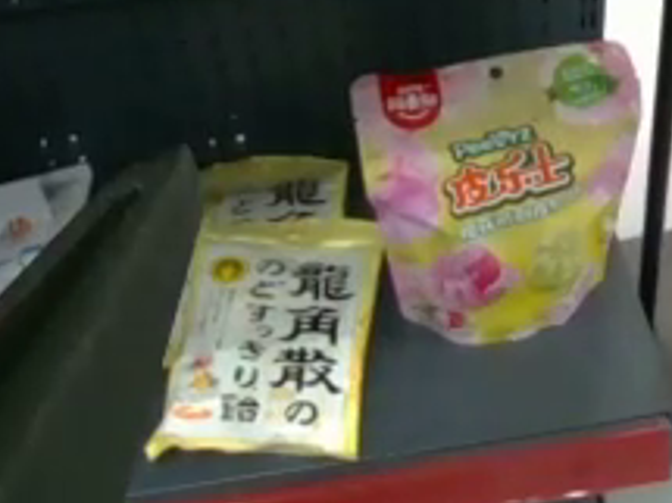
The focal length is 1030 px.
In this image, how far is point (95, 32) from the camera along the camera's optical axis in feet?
2.605

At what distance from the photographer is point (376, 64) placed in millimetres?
826

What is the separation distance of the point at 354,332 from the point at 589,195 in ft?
0.609

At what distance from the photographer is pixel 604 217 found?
677 millimetres

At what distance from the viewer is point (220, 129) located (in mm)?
862

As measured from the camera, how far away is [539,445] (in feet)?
2.175

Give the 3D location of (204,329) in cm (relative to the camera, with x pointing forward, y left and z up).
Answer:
(72.2, 8.2, -5.3)

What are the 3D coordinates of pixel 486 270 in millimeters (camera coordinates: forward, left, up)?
(676, -102, -13)

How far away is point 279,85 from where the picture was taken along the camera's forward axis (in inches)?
32.90

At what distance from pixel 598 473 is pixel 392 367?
0.157 m

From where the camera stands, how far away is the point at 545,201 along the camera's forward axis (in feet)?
2.121

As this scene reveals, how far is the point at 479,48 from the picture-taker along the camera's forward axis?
0.821 meters

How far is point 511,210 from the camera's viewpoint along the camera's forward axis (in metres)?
0.648

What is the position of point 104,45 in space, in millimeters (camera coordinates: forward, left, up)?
(801, 165, 153)
